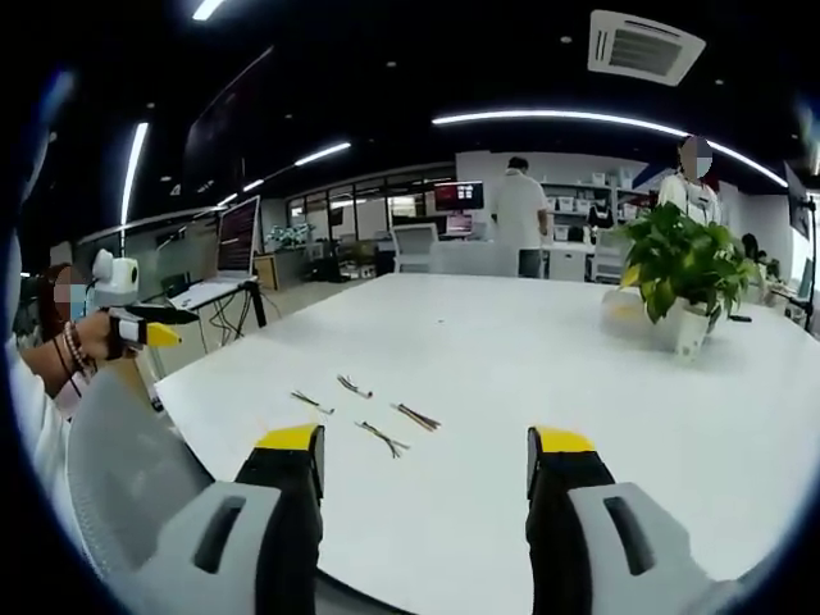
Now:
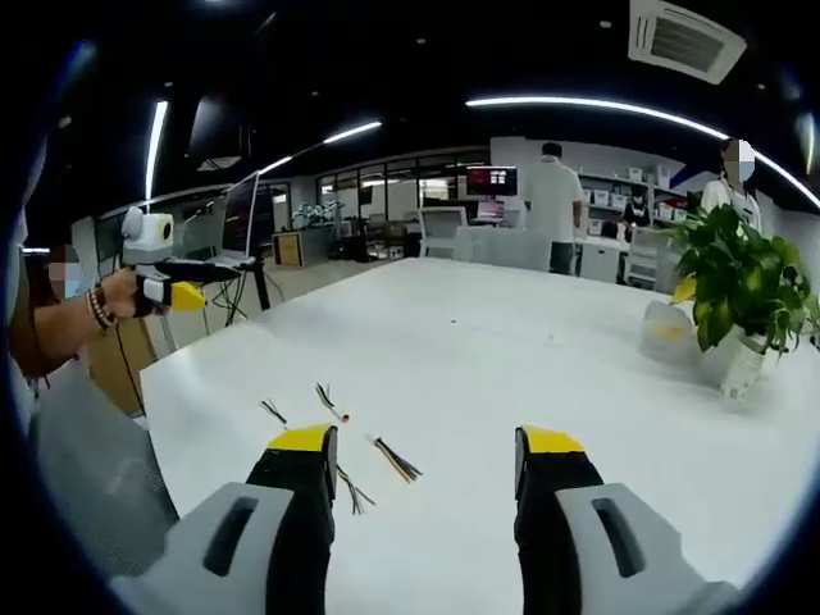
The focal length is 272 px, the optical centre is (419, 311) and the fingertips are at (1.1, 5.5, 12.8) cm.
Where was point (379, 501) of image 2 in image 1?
[411, 447]
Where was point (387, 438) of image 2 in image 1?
[406, 404]
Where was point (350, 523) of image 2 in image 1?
[384, 469]
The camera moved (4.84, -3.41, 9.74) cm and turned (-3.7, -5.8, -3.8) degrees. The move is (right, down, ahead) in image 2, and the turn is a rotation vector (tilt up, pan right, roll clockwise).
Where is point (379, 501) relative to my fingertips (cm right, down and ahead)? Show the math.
In image 1: (411, 447)
Lens distortion: too large to triangulate
Estimated depth ≈ 20.9 cm
Right of the camera ≈ -3.8 cm
Down from the camera ≈ 18.0 cm
From the fingertips = (right, down, depth) - fingertips = (-3.8, 18.0, 20.9) - (1.1, 5.5, 12.8) = (-4.9, 12.5, 8.1) cm
Between the fingers? no
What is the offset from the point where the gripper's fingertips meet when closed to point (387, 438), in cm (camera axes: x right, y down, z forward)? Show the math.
In image 1: (406, 404)
Lens distortion: too large to triangulate
Estimated depth ≈ 28.8 cm
Right of the camera ≈ -3.7 cm
Down from the camera ≈ 14.6 cm
From the fingertips = (right, down, depth) - fingertips = (-3.7, 14.6, 28.8) - (1.1, 5.5, 12.8) = (-4.8, 9.1, 16.0) cm
Between the fingers? no
